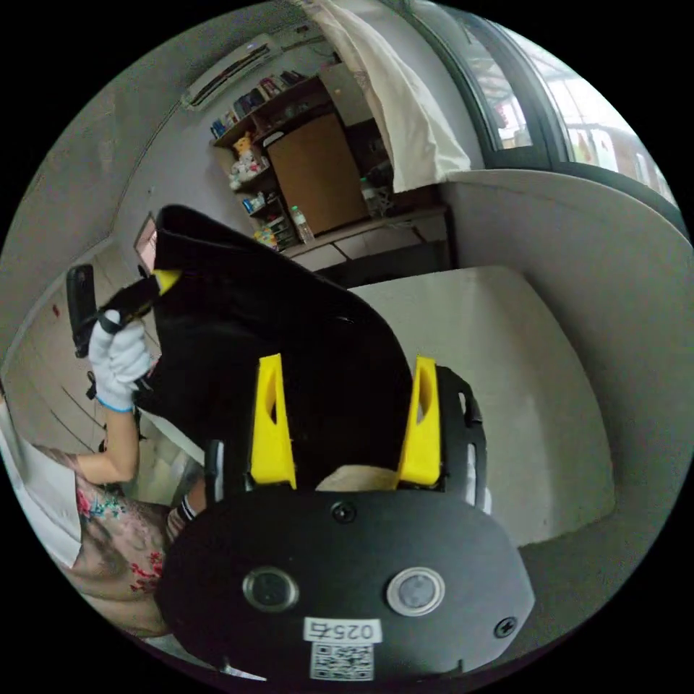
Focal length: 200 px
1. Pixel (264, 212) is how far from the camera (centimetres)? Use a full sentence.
The depth of pixel (264, 212) is 153.5 cm.
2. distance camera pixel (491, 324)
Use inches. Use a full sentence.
The depth of pixel (491, 324) is 12.0 in.
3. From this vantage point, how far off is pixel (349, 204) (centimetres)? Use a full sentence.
Pixel (349, 204) appears at a camera distance of 119.3 cm.
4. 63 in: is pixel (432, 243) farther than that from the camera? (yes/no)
No.
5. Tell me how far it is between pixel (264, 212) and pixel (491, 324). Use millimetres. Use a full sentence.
The actual distance between pixel (264, 212) and pixel (491, 324) is close to 2051 mm.
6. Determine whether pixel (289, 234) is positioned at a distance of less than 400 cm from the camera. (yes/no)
Yes.
